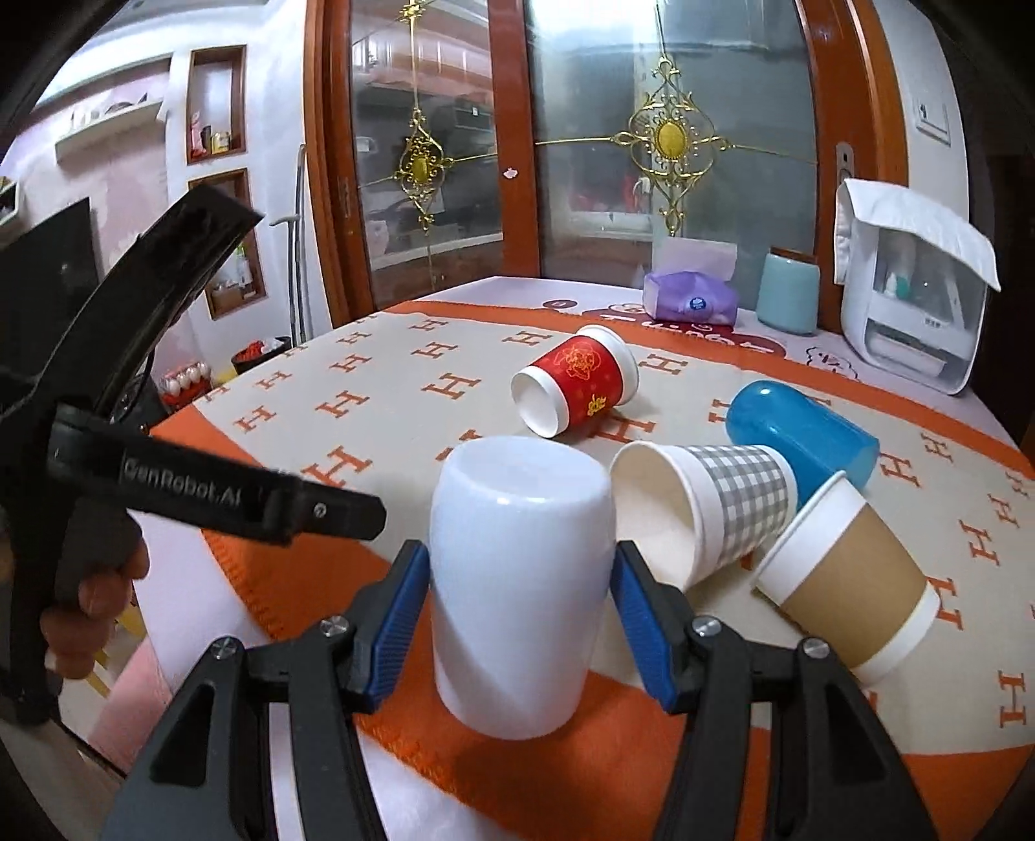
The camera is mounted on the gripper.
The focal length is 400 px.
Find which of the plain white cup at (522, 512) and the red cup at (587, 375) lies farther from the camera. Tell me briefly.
Probably the red cup.
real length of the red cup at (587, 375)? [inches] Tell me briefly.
around 3.7 inches
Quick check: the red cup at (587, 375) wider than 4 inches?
nope
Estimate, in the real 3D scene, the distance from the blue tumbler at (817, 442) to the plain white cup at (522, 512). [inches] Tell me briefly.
Somewhere around 7.7 inches.
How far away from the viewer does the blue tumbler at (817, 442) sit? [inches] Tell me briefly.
The blue tumbler at (817, 442) sits about 7.2 inches away.
